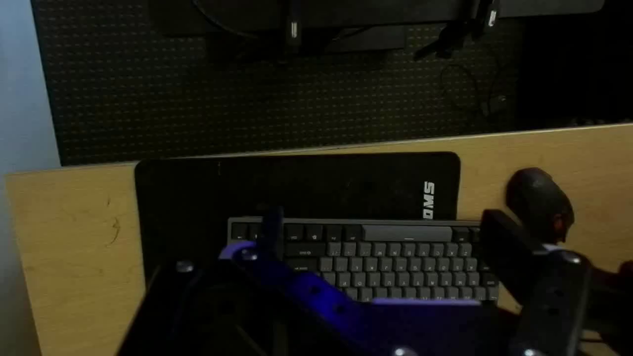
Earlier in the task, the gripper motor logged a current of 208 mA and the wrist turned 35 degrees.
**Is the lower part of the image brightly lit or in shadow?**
Mostly in dark shadow

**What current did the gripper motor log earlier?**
The gripper motor logged a current of 208 mA.

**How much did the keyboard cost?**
Can't tell from the photo

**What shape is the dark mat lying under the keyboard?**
Rectangular with rounded corners

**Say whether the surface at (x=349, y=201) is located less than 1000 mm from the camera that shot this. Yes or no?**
Yes

